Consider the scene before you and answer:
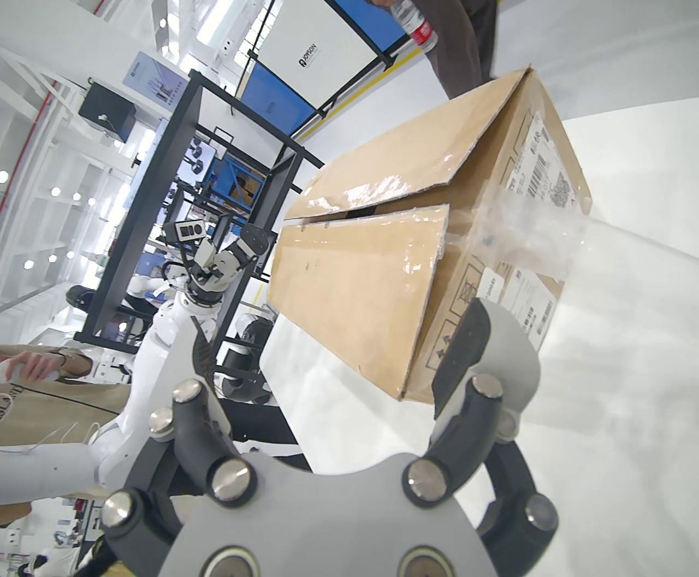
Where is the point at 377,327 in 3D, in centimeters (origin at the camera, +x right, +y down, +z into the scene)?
(2.4, 2.9, 18.7)

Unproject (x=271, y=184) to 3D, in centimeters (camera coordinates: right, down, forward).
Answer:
(-30.1, -42.5, 107.4)

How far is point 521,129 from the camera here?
0.541 feet

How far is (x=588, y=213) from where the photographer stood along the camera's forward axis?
0.243 meters

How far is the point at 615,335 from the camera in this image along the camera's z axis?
0.685 feet

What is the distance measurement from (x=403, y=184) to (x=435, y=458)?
0.570ft

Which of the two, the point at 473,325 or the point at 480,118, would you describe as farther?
the point at 480,118

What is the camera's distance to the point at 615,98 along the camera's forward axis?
0.823m

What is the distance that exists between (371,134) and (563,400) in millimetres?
2497

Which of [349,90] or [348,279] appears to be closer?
[348,279]

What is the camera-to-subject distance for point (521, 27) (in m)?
1.300

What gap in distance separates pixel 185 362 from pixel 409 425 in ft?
1.051

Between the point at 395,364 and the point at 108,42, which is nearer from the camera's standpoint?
the point at 395,364

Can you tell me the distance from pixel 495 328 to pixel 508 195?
0.129 m

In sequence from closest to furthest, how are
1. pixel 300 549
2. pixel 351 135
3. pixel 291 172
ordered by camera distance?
pixel 300 549, pixel 291 172, pixel 351 135

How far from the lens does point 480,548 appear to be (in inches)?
1.84

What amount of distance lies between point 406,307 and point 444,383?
8.1 centimetres

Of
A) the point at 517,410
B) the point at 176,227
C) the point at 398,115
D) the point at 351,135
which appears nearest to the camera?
the point at 517,410

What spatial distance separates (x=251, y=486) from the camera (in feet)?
0.176

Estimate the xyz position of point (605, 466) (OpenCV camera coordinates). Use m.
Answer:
(0.204, 0.137, 0.186)

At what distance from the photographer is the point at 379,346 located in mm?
182

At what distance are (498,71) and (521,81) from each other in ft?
5.714

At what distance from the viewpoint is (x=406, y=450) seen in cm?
33.0
